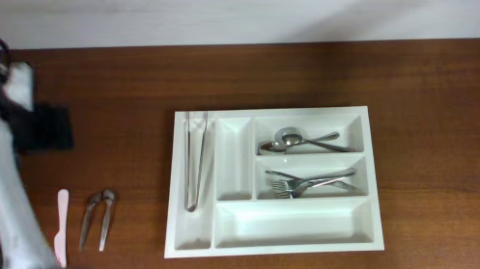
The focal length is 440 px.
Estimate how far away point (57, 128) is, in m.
0.644
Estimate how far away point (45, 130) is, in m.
0.621
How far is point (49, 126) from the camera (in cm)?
62.3
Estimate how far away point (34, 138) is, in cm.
61.5
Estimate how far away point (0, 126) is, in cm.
45.4
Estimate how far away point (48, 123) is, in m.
0.623
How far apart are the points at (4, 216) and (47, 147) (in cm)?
22.0
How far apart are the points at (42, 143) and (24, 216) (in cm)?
21.0
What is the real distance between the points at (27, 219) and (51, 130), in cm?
21.8
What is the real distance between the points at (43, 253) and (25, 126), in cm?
21.9
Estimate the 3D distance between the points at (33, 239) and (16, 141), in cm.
20.9
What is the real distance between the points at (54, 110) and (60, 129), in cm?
3.3
